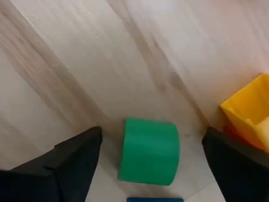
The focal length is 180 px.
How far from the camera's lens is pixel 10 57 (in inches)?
3.54

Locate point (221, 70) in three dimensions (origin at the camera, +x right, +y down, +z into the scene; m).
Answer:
(0.048, -0.017, 0.100)

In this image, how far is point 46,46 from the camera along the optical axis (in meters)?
0.090

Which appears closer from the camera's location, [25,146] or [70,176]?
[70,176]

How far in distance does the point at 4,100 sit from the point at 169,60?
90 millimetres

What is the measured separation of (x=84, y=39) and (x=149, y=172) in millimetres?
74

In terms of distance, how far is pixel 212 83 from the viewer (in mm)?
102

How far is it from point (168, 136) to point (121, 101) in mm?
31

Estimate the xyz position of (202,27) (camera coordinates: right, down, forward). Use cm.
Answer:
(3.5, -3.8, 9.3)

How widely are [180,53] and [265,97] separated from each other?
4.9 centimetres

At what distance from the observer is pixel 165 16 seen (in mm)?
90

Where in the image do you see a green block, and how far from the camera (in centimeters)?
[149,151], 8.9 centimeters

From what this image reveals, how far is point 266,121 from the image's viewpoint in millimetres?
78

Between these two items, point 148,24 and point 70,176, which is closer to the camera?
point 70,176

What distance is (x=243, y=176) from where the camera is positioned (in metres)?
0.072

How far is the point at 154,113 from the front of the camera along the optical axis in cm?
10.5

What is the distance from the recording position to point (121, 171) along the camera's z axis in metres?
0.092
